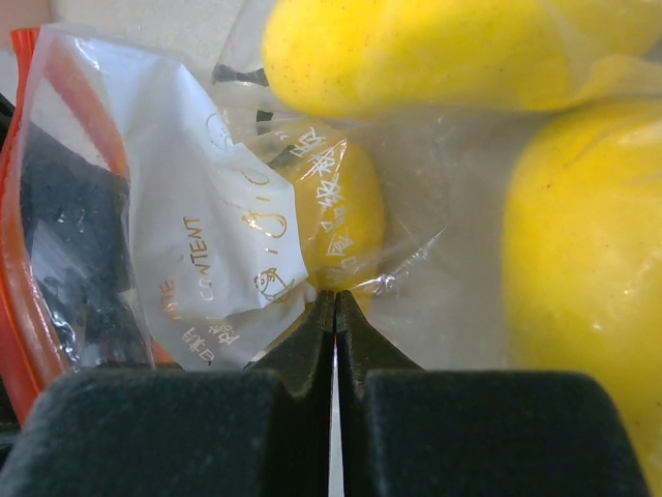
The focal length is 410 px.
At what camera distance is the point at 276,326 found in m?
0.139

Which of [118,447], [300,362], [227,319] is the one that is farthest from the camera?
[227,319]

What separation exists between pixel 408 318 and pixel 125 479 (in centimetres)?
15.7

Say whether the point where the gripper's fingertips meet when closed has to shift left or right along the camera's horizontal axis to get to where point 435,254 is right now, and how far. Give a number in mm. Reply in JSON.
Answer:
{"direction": "right", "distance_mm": 40}

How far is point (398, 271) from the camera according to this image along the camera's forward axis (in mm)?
173

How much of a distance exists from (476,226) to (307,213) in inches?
2.38

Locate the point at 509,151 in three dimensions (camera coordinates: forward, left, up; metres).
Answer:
(0.130, -0.055, 0.033)

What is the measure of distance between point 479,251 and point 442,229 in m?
0.016

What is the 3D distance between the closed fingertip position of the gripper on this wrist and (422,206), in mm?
49

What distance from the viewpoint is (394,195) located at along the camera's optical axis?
165 millimetres

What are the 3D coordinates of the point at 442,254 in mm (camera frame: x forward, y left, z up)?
(159, -41, 0)

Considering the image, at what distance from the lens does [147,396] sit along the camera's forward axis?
0.033 meters

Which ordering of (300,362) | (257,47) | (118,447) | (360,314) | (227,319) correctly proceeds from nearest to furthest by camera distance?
(118,447), (300,362), (360,314), (227,319), (257,47)

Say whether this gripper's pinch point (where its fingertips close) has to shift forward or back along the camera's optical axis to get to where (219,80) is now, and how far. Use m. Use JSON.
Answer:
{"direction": "forward", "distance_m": 0.065}

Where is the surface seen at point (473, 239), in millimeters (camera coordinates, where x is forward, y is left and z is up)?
(148, -49, 5)

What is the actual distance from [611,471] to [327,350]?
0.213ft

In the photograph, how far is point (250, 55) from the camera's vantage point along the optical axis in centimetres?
19.8

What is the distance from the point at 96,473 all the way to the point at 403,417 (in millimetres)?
23

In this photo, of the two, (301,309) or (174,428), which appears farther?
(301,309)

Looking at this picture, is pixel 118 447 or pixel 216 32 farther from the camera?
pixel 216 32

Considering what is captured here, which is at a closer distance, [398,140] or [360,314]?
[360,314]

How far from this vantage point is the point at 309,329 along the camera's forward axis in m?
0.103

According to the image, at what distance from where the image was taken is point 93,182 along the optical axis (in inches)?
6.12

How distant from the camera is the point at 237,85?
20.5cm

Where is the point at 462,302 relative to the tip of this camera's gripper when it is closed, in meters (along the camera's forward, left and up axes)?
(0.009, -0.050, -0.003)

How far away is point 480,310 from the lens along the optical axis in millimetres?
155
